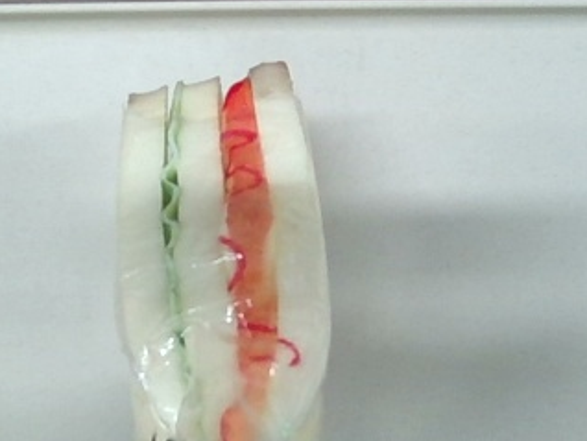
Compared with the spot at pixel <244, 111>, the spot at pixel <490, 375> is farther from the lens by 12.4 cm.
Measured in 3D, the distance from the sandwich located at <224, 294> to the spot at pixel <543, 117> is 18.7 cm.
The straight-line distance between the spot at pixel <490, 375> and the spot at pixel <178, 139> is 19.2 cm.
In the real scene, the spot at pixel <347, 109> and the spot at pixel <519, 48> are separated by 7.2 cm, point to point.
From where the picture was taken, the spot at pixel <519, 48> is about 28.8 cm away.
